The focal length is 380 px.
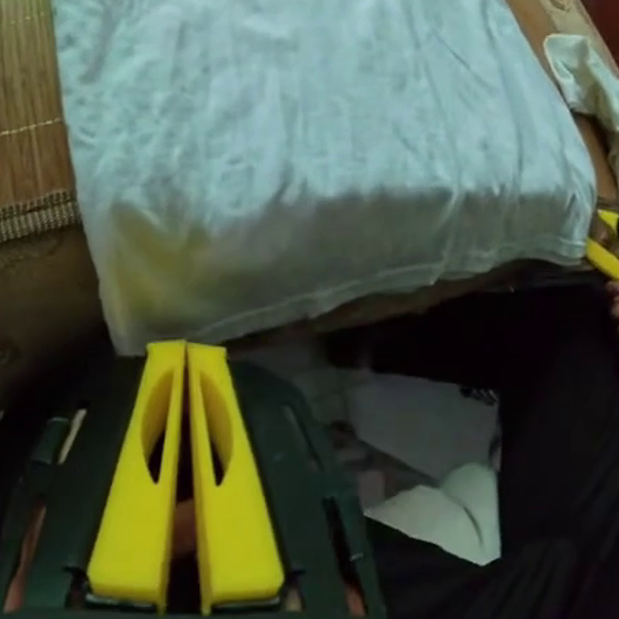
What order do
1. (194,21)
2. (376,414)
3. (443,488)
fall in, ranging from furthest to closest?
(376,414), (443,488), (194,21)

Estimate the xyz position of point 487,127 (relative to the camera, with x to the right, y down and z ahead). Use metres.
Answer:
(0.158, -0.151, 0.304)

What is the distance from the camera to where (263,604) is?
0.056m

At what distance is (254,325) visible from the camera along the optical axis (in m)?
0.229

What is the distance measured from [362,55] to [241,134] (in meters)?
0.130

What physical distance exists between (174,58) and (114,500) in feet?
0.610

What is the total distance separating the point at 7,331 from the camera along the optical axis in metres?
0.135

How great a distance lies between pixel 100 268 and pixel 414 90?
243mm

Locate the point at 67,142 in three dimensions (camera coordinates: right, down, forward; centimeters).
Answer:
(-9.3, -7.3, 13.0)

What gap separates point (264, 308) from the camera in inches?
8.72

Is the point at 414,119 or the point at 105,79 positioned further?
the point at 414,119

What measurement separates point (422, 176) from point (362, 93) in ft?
0.203

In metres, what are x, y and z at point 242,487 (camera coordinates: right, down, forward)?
(-0.012, 0.037, 0.074)

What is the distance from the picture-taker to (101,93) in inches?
5.13

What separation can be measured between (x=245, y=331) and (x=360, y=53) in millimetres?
198

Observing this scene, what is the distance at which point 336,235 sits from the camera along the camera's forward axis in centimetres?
21.7

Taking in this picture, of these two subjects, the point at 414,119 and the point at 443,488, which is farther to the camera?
the point at 443,488

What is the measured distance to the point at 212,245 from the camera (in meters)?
0.167

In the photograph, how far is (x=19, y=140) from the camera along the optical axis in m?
0.120

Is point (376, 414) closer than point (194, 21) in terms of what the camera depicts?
No

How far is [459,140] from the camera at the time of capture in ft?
0.898

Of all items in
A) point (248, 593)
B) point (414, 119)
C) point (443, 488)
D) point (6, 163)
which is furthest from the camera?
point (443, 488)

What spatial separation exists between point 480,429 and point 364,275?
3.716 ft
